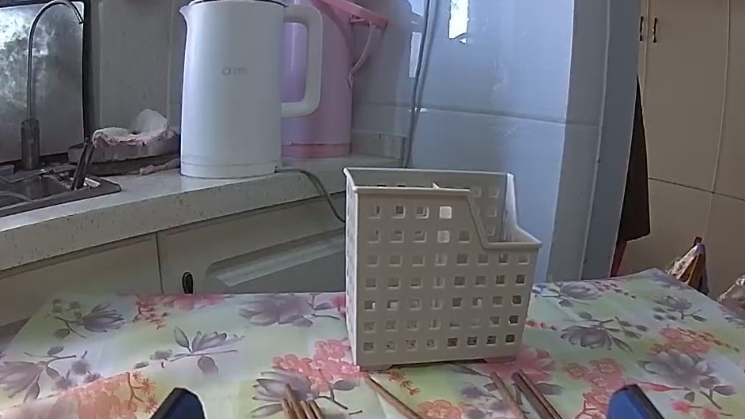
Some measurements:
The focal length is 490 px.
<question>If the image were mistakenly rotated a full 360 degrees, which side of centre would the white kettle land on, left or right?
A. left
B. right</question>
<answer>A</answer>
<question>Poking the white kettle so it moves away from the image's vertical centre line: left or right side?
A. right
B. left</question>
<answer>A</answer>
